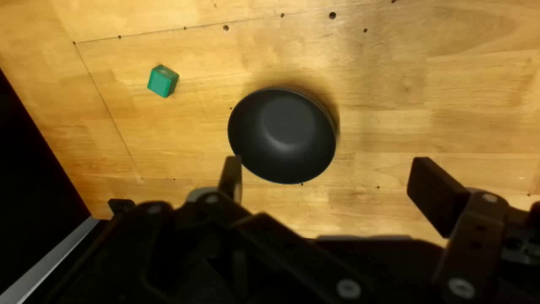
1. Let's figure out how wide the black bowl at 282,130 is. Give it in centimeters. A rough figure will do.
17 cm
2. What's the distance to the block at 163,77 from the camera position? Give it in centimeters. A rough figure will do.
52 cm
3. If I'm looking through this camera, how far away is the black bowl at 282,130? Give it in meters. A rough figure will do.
0.54 m
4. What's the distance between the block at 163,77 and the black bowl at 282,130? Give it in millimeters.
217 mm
